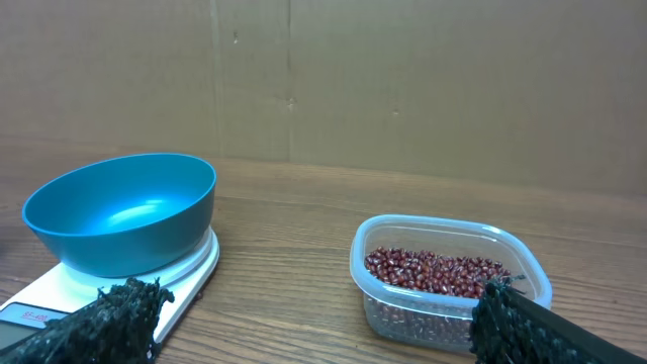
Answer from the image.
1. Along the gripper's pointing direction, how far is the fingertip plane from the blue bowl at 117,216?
Roughly 25.0 centimetres.
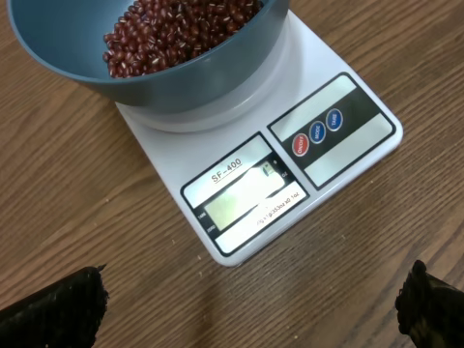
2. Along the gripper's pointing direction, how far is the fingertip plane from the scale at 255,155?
Roughly 12.4 centimetres.
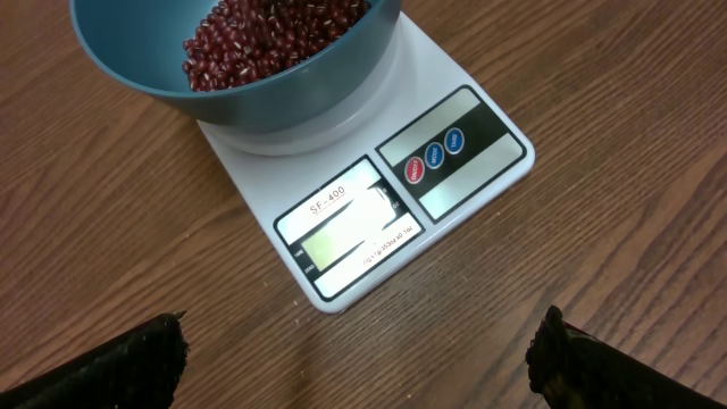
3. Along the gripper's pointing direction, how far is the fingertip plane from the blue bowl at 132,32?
Roughly 14.9 centimetres.
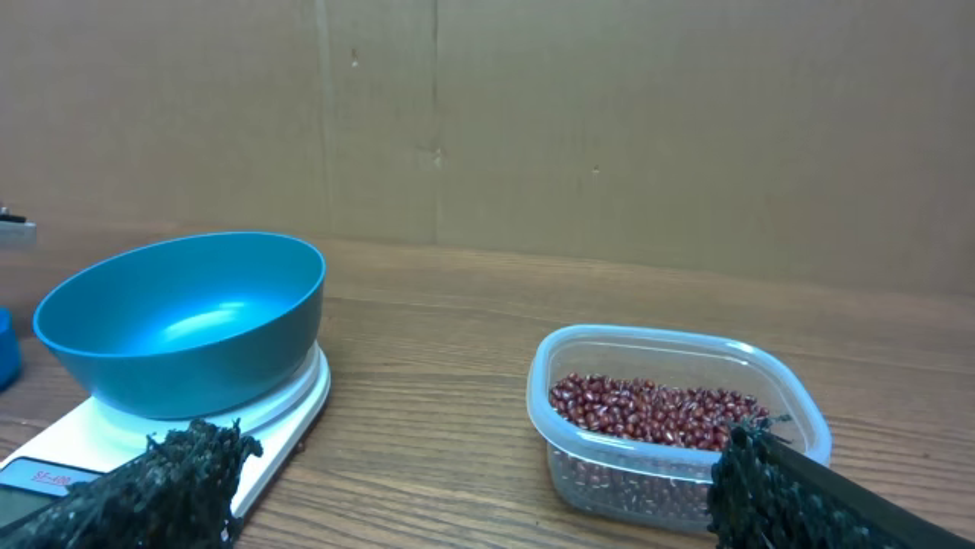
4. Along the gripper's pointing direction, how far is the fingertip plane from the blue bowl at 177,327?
Roughly 25.1 centimetres.
